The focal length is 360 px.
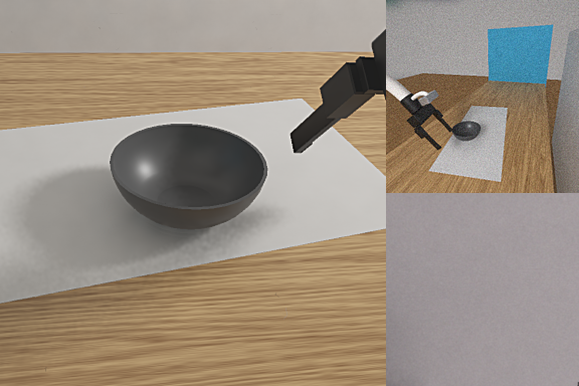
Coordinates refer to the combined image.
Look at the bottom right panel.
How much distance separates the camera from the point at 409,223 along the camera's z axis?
0.953ft

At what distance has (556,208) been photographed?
27.9 centimetres

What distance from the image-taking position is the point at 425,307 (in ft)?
0.850

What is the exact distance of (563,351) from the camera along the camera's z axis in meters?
0.234

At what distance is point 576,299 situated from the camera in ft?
0.811
